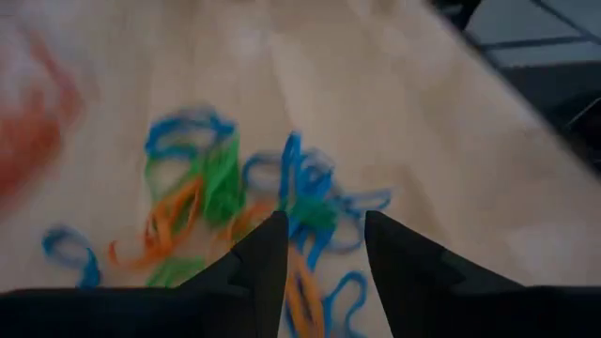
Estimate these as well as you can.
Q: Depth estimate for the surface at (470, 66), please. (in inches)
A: around 14.0 inches
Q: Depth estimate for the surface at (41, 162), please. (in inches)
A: around 9.4 inches
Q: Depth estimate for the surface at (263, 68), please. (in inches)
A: around 12.9 inches
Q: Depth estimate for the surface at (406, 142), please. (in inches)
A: around 10.8 inches
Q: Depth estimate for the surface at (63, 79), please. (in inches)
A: around 11.8 inches
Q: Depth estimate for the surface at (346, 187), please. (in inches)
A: around 9.5 inches
